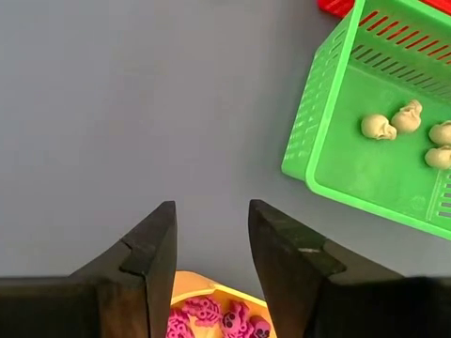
Operator: Sliding the cream skull near (377,130) straight sideways out of the frame, which way is the shorter trip, left or right? Answer in JSON.
Robot: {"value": "right"}
Operator: To tow the green basket near (400,54) toward the nearer side edge of the picture, do you pull it left? Answer in JSON.
Robot: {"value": "no"}
Operator: To centre the green basket near (400,54) in a zoomed-in view, which direction should the image itself be dragged, left or right? Answer in JSON.
Robot: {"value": "left"}
Operator: To protect a centred gripper from the cream skull near (377,130), on which side should a bumper pad go, left or right? Answer in JSON.
Robot: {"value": "right"}
